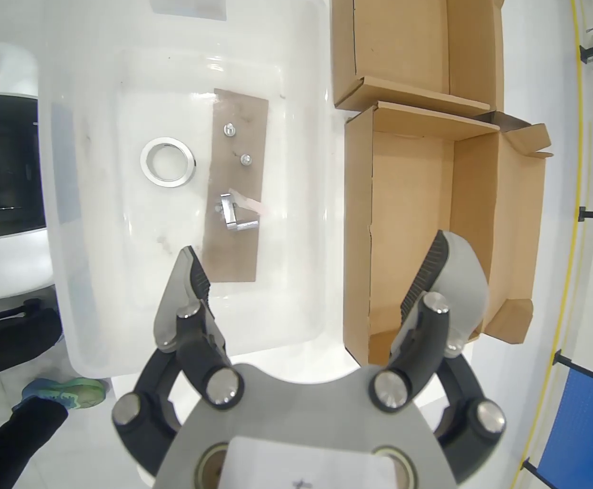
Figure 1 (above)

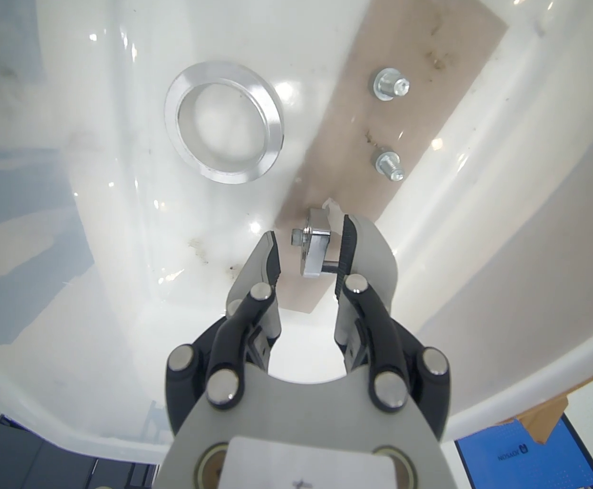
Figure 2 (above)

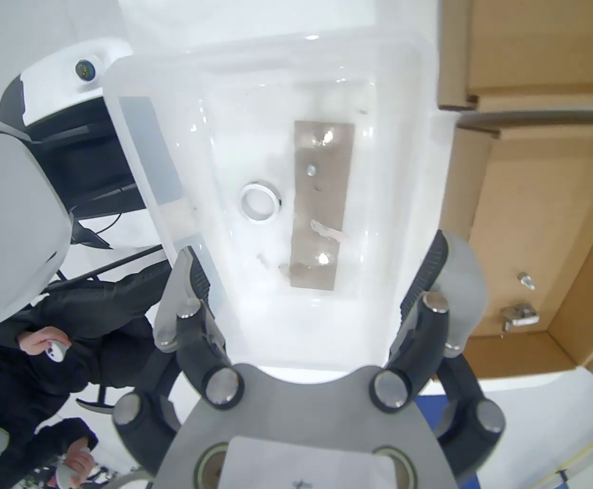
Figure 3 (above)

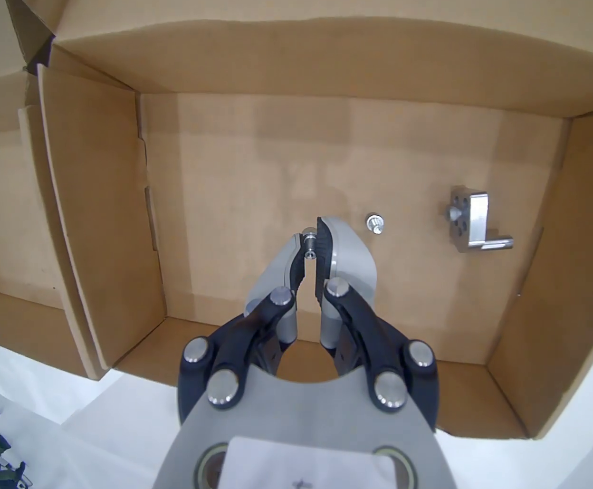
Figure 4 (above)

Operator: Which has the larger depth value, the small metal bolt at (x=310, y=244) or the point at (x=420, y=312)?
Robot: point at (x=420, y=312)
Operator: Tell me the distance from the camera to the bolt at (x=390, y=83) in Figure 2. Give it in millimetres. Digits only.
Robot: 90
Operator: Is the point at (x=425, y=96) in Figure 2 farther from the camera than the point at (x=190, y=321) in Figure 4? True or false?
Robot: false
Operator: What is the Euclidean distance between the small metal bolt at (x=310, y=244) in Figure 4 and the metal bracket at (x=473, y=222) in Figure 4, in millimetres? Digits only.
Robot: 100
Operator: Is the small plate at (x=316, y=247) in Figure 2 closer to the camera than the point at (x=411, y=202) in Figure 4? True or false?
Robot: true
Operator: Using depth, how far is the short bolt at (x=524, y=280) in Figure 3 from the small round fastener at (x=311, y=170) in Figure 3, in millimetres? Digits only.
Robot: 306
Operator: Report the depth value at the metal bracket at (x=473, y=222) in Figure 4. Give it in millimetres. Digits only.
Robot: 131
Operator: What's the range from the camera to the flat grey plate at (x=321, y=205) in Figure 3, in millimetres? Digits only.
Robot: 259
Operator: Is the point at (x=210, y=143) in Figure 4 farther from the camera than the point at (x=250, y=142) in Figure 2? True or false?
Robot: true
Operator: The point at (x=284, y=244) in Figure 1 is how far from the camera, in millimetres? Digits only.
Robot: 292
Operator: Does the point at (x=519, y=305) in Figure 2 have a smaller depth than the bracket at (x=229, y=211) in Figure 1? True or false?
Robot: true
